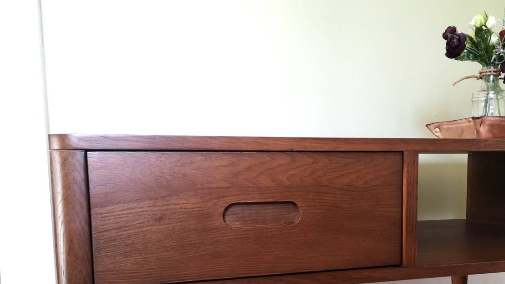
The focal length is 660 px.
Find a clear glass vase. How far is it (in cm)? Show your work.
Location: (490, 95)
Opposite edges: (490, 67), (490, 115)
Apparent span = 115 - 67 = 48 px
Real span ≈ 9.4 cm
Depth = focal length * real span / apparent span = 660 * 9.4 / 48 = 129.2 cm
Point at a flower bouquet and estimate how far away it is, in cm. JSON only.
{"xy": [493, 55], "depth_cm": 128.5}
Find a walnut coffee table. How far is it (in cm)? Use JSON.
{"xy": [325, 224], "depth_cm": 102.9}
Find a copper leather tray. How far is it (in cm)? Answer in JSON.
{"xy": [498, 127], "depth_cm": 115.0}
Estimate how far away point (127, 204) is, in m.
0.939
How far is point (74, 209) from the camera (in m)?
0.922
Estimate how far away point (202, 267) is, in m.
0.978
